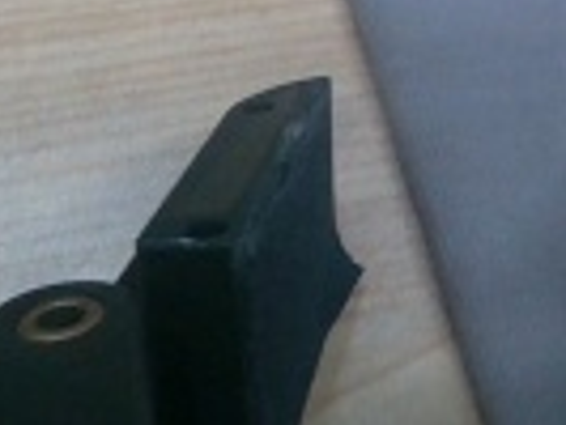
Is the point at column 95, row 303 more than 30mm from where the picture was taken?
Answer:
Yes.
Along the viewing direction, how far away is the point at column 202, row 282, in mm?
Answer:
72mm.
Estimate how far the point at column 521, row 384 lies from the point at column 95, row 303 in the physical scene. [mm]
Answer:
53mm.
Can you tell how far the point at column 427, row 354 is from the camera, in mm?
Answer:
107mm.
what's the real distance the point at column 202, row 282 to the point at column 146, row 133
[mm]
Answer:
52mm.
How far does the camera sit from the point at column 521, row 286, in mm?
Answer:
109mm.
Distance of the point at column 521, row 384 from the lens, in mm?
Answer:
104mm.
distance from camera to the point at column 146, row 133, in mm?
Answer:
120mm.
